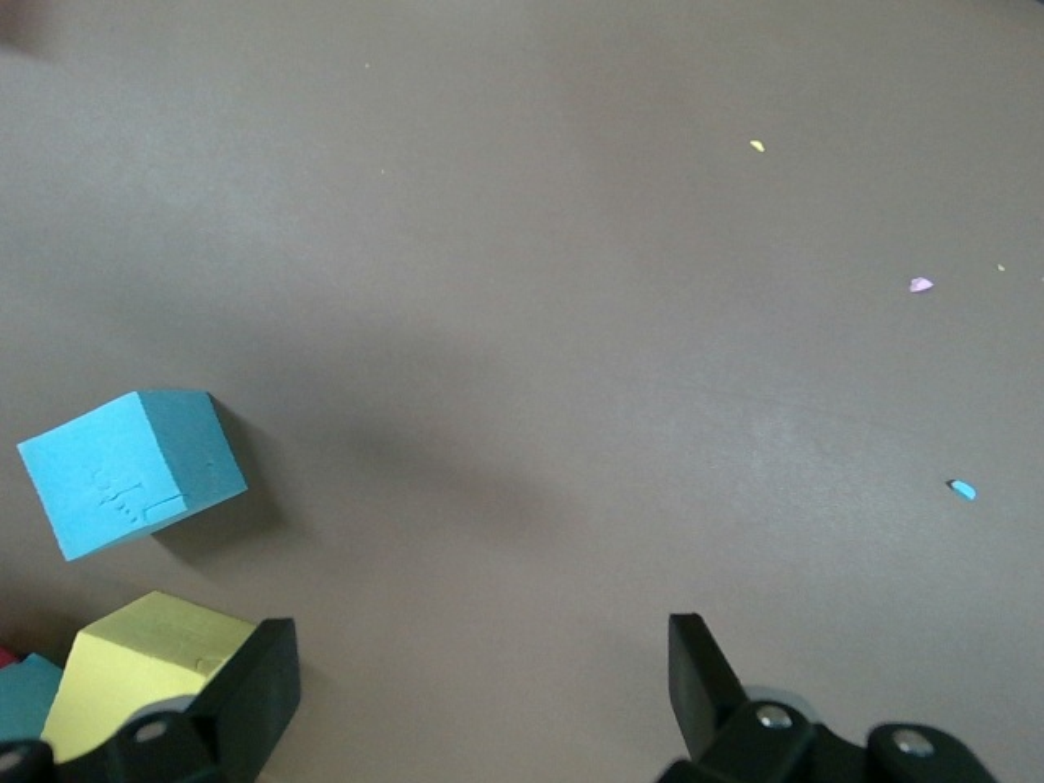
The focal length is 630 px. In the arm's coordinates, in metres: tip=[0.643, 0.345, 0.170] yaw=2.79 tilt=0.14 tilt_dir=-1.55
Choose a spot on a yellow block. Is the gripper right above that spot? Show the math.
Yellow block: at (160, 645)
Going straight down, the gripper lands at: (519, 511)
Gap right in the picture: about -0.167 m
Gap up in the picture: about -0.054 m
Picture right, in the arm's axes = (cos(yaw), sin(yaw)) = (cos(2.79), sin(2.79)) = (-0.939, 0.344)
Picture up, in the arm's axes = (-sin(yaw), cos(yaw)) = (-0.344, -0.939)
Move = gap right * picture right + gap up * picture up = -0.167 * (-0.939, 0.344) + (-0.054) * (-0.344, -0.939) = (0.175, -0.007) m
New position = tip + move = (0.643, 0.345) + (0.175, -0.007) = (0.818, 0.338) m
Distance to move = sqrt(0.175^2 + (-0.007)^2) = 0.175 m
Lined up (within 0.02 m)? 0.175 >= 0.02, so no
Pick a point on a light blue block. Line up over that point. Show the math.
Light blue block: at (147, 460)
Going straight down, the gripper lands at: (519, 511)
Gap right in the picture: about -0.164 m
Gap up in the picture: about 0.035 m
Picture right, in the arm's axes = (cos(yaw), sin(yaw)) = (cos(2.79), sin(2.79)) = (-0.939, 0.344)
Picture up, in the arm's axes = (-sin(yaw), cos(yaw)) = (-0.344, -0.939)
Move = gap right * picture right + gap up * picture up = -0.164 * (-0.939, 0.344) + 0.035 * (-0.344, -0.939) = (0.142, -0.089) m
New position = tip + move = (0.643, 0.345) + (0.142, -0.089) = (0.785, 0.256) m
Distance to move = sqrt(0.142^2 + (-0.089)^2) = 0.168 m
Lined up before the move (within 0.02 m)? 0.168 >= 0.02, so no
